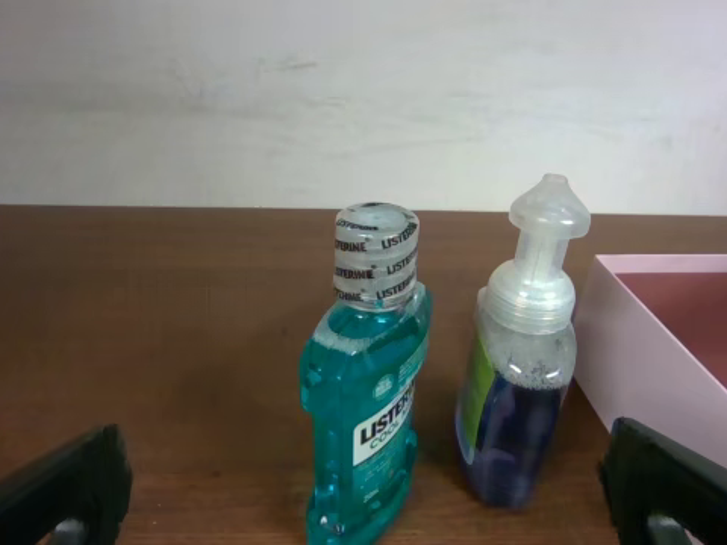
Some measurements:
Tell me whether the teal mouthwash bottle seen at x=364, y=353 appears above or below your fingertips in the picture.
above
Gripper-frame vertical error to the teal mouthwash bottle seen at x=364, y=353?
down: 3.4 cm
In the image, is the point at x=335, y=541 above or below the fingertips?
below
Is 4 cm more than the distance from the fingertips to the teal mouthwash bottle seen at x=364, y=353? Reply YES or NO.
NO
